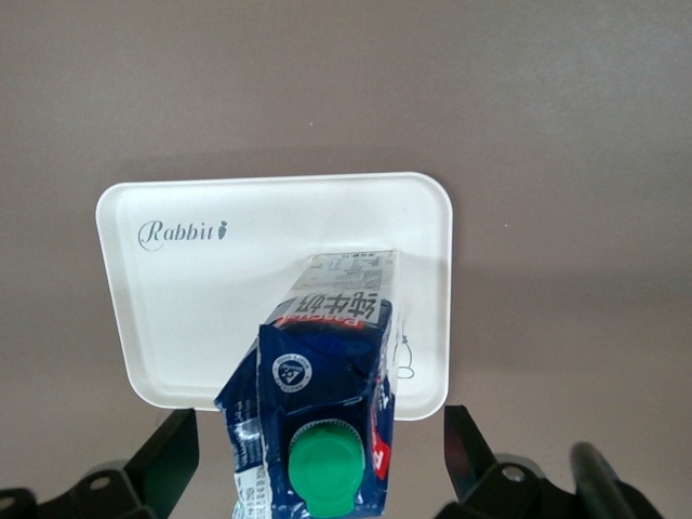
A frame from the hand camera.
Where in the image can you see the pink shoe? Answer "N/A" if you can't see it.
N/A
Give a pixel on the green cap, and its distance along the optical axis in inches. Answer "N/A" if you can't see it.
x=319, y=427, 6.5 in
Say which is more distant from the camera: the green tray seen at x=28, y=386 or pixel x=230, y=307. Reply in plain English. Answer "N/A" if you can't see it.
N/A
